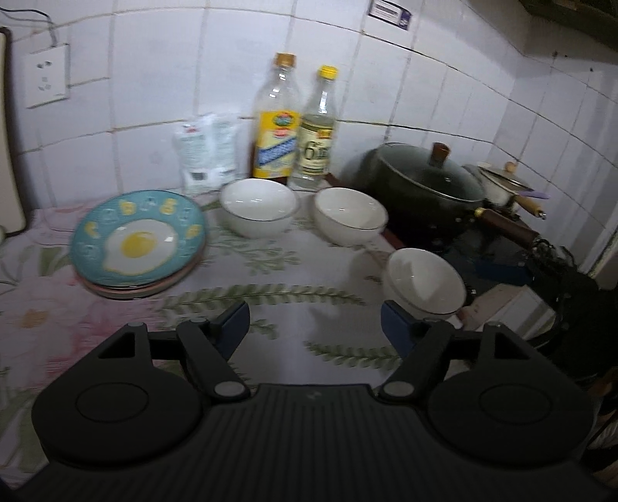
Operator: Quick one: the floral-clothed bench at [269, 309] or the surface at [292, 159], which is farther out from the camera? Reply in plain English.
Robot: The surface at [292, 159].
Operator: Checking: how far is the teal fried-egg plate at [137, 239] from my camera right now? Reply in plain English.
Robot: About 0.353 metres from the camera.
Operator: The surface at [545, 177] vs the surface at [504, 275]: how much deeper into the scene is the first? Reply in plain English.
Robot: Close to 0.563 metres.
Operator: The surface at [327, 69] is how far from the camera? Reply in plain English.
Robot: The camera is 0.459 metres from the surface at [327, 69].
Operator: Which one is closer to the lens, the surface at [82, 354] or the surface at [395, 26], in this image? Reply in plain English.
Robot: The surface at [82, 354] is closer.
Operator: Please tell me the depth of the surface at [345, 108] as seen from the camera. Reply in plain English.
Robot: 0.581 metres, roughly.
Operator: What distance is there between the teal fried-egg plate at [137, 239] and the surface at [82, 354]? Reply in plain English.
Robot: I get 0.181 metres.
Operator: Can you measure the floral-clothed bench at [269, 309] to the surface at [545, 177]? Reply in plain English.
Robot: About 1.053 metres apart.
